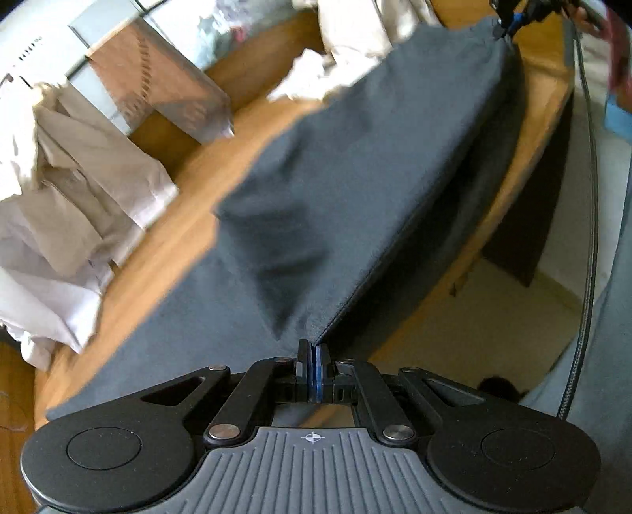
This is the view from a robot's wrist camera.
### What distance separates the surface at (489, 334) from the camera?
31.5 inches

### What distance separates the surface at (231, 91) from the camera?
21.6 inches

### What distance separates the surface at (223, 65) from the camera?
20.0 inches

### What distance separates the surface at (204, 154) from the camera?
20.2 inches

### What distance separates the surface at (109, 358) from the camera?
12.4 inches

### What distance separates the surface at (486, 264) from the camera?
35.9 inches

